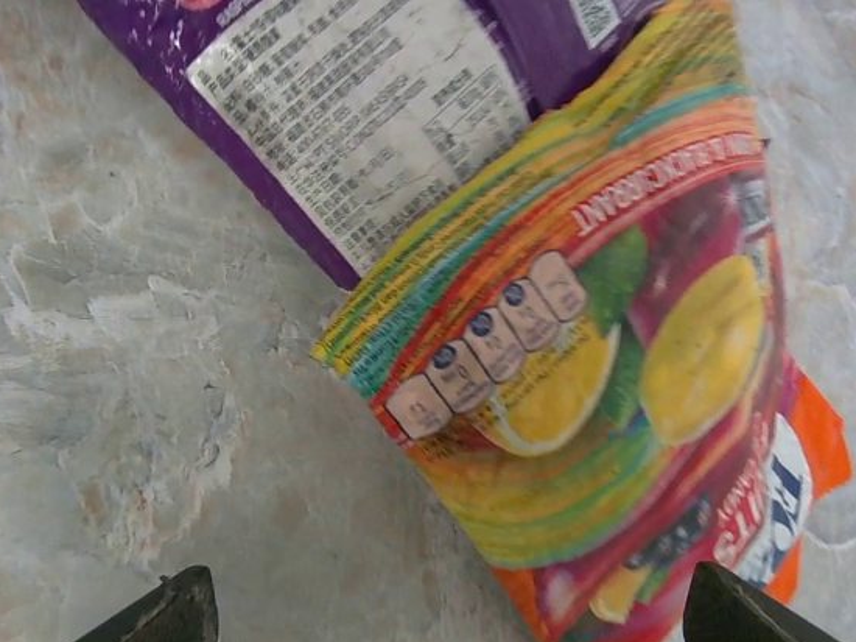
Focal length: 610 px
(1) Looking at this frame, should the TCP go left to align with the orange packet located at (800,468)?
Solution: Nope
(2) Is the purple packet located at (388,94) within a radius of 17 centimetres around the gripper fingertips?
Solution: Yep
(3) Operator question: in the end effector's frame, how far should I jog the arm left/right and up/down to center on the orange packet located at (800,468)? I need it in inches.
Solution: You'd move 4.4 inches right and 1.5 inches down.
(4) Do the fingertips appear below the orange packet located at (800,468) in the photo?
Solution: Yep.
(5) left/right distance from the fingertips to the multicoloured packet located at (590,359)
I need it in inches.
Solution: Just about 1.0 inches right.
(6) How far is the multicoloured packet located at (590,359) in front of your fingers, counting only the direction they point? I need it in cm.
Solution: 3.0 centimetres along the approach axis.
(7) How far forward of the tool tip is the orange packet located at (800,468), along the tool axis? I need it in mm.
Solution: That'd be 90 millimetres.
